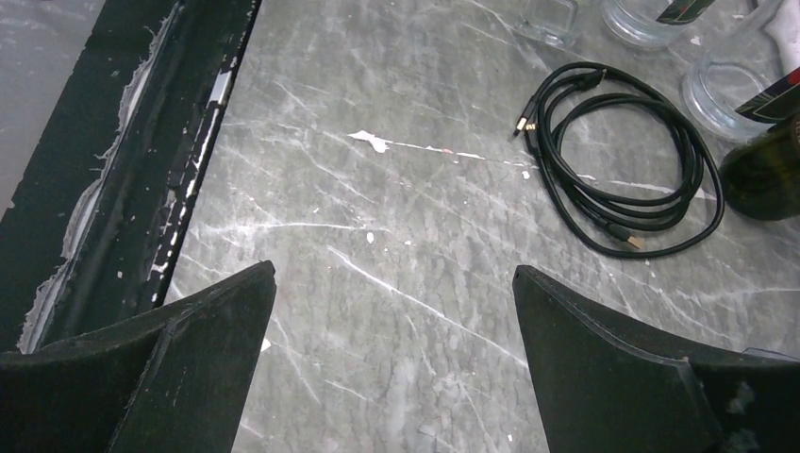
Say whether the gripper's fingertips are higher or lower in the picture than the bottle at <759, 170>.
lower
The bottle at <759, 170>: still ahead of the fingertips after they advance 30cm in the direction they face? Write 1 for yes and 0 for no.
0
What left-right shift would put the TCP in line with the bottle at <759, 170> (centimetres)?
29.3cm to the right
